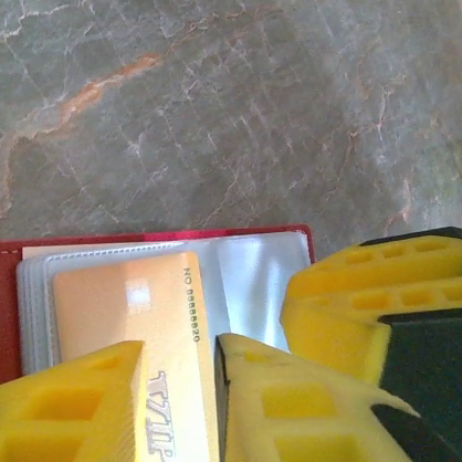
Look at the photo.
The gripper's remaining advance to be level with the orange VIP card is four centimetres.
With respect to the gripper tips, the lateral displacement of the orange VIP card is one centimetre to the left.
